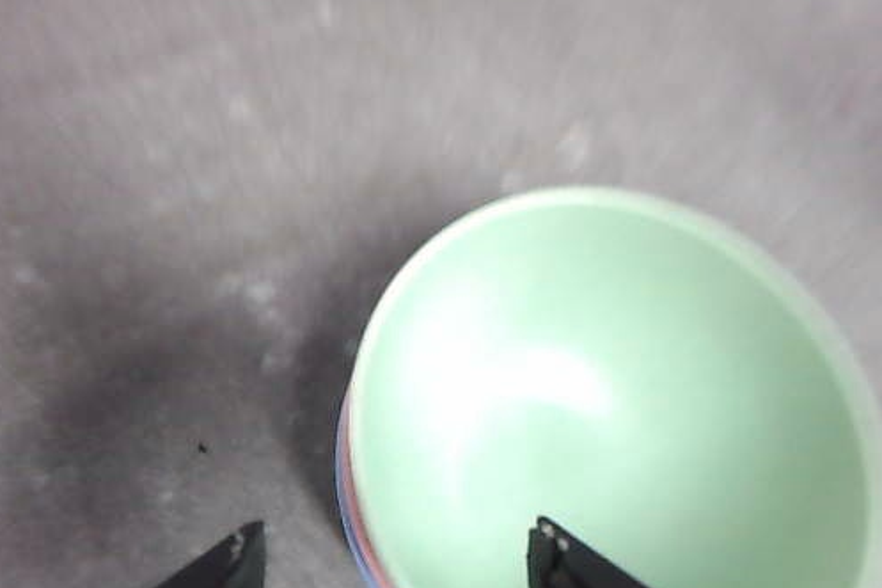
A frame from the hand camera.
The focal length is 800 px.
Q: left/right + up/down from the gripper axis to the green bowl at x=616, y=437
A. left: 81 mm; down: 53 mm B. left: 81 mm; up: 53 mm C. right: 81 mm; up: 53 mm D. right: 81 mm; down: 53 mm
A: D.
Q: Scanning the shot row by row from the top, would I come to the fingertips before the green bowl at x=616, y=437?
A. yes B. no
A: B.
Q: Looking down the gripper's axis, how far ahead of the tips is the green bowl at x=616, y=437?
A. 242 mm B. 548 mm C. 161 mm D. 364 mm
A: C.
